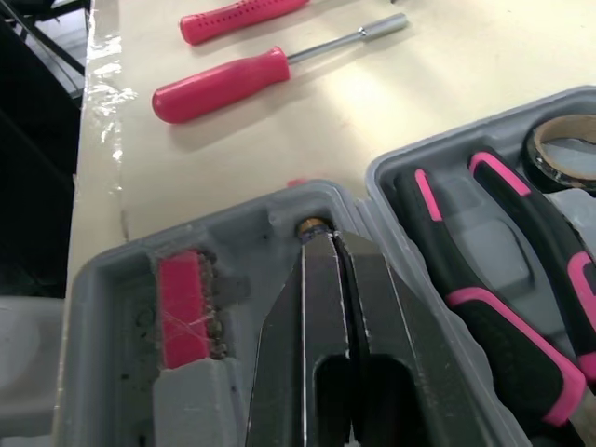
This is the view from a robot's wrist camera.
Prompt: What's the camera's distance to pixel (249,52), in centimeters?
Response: 26

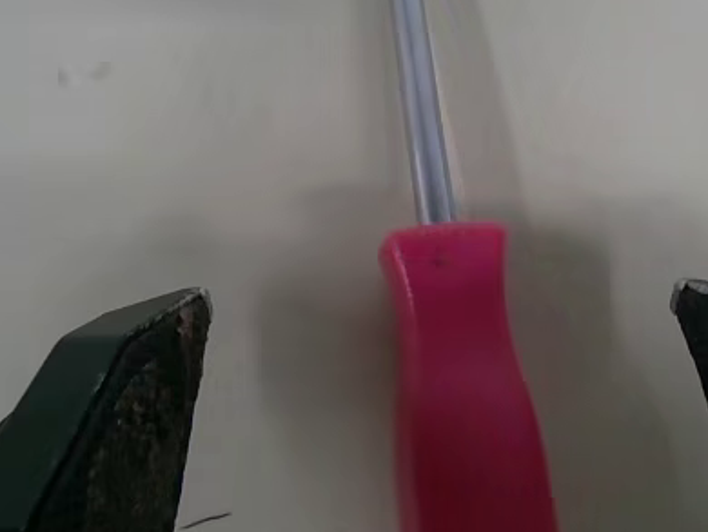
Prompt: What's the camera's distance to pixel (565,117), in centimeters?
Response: 12

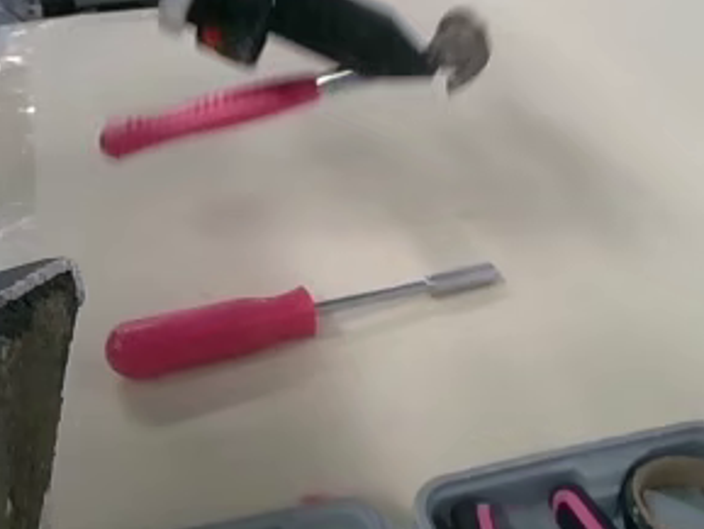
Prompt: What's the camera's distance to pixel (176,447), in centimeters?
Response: 35

